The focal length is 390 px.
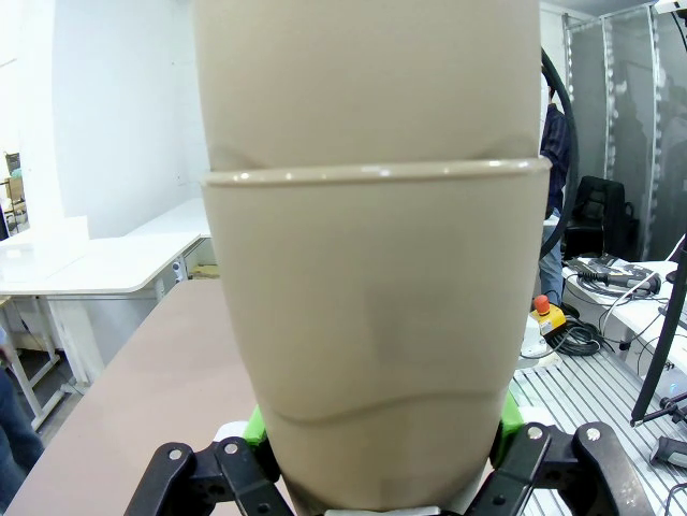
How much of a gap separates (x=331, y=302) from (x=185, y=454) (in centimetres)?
6.7

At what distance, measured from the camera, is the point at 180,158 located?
10.349ft

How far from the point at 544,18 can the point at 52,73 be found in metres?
4.074

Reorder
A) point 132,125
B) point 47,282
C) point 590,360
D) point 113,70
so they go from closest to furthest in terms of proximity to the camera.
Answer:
point 590,360 → point 47,282 → point 113,70 → point 132,125

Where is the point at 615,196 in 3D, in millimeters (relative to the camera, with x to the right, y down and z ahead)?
(1830, -468, 2152)

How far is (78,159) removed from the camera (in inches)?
64.86

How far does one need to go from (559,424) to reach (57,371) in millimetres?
2801

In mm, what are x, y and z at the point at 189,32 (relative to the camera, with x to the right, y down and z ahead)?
(-1359, -2044, 2809)

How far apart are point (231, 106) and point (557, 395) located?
833mm

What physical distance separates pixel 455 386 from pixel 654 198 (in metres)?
3.377

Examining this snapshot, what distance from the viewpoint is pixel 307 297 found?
0.070m

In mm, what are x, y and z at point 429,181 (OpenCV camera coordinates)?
(14, -13, 60)

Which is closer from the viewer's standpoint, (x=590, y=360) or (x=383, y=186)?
(x=383, y=186)

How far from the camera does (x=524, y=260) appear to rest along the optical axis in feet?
0.237

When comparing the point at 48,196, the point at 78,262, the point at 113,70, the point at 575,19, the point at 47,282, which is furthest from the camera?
the point at 575,19

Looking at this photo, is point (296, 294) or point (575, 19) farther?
point (575, 19)

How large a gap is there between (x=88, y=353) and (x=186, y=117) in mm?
2166

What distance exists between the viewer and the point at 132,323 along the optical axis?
2148mm

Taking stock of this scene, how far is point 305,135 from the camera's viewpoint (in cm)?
6.2

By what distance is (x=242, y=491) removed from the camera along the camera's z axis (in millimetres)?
84

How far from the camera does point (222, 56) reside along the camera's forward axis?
61 mm

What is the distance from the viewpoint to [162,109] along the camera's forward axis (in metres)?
2.709
